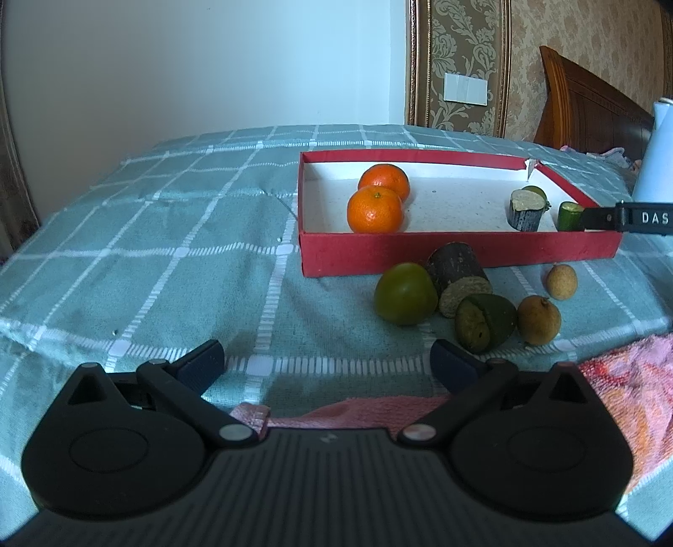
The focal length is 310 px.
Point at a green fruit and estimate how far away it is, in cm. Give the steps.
Position in the image: (405, 295)
Edges: (375, 308), (432, 283)
Apparent span = √((432 − 375)² + (308 − 283)²) = 62 px
True span ≈ 3.3 cm
Depth = focal length × true span / apparent span = 310 × 3.3 / 62 = 16.5 cm
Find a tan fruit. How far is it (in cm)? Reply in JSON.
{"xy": [538, 318], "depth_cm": 14.1}
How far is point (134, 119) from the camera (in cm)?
68.1
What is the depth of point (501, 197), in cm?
31.4
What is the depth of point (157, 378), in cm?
7.9
